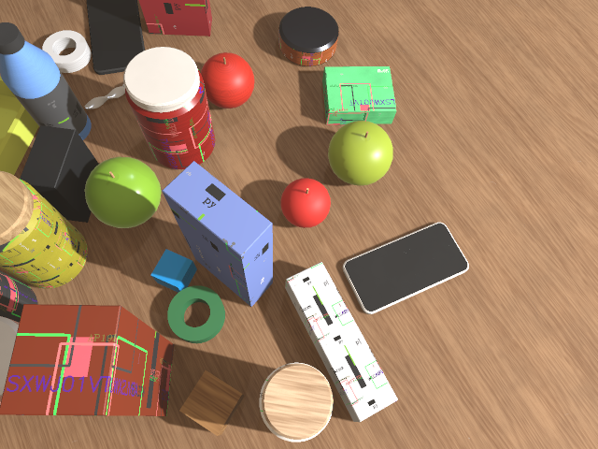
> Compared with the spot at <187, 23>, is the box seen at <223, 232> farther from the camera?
no
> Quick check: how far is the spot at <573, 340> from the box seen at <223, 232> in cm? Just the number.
43.4
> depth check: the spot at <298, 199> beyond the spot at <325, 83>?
no
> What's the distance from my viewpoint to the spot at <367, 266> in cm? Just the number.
55.7
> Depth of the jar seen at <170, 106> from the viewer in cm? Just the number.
48.4
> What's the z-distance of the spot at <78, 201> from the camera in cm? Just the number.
53.7
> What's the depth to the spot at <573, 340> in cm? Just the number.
54.4
